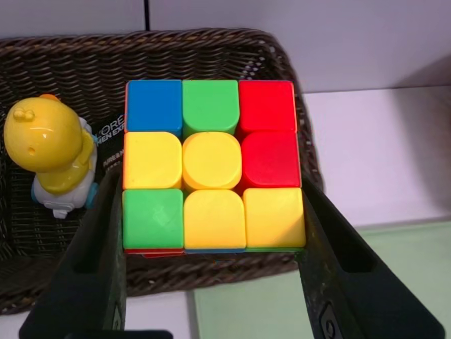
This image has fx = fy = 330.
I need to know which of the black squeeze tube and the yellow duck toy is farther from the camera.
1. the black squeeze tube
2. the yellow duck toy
1

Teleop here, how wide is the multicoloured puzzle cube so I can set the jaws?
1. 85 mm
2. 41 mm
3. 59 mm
3

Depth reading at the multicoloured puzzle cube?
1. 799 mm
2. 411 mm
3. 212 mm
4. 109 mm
4

